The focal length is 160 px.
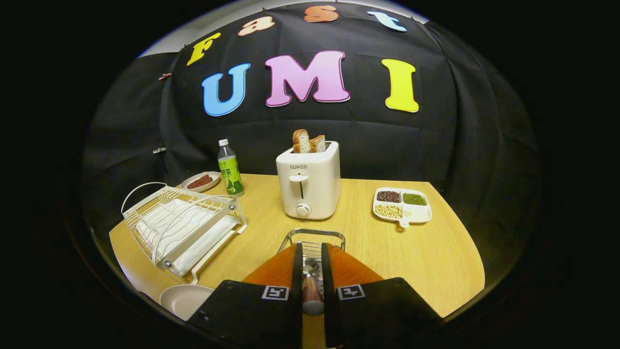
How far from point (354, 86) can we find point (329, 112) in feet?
0.565

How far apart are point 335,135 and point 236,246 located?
0.556m

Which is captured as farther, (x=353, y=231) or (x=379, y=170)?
(x=379, y=170)

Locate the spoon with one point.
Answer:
(311, 286)

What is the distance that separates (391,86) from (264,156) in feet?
2.201

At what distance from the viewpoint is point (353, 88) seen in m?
0.518

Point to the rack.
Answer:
(181, 227)

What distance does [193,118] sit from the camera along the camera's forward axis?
65.1cm

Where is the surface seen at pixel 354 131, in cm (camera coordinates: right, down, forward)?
(16.1, -22.9, 59.5)

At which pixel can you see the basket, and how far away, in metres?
[313, 239], 0.297 metres

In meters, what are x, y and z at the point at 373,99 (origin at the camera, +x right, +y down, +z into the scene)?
(0.238, -0.374, 0.526)

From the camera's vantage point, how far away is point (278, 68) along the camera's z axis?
502 millimetres

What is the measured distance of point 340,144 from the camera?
0.626 m

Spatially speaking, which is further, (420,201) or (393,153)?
(393,153)

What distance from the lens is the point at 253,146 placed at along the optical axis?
0.678 m

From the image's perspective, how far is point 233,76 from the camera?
52.7 cm

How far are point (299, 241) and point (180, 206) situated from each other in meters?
0.455

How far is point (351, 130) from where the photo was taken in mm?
594

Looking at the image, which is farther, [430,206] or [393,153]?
[393,153]

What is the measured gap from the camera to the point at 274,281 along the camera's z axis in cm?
7.6
